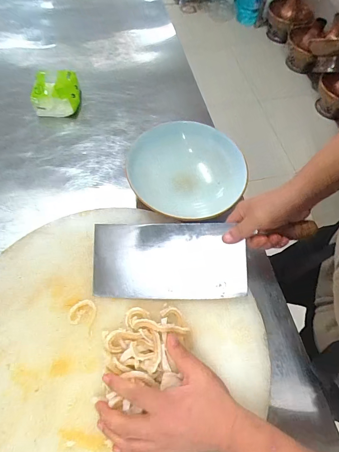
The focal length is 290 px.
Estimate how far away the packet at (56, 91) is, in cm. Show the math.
Endpoints: (30, 94), (80, 94)
Actual size ≈ 12.1 cm
Apparent size = 80 - 30 = 50 px
Distance from the camera = focal length * actual size / apparent size = 290 * 12.1 / 50 = 70.2 cm
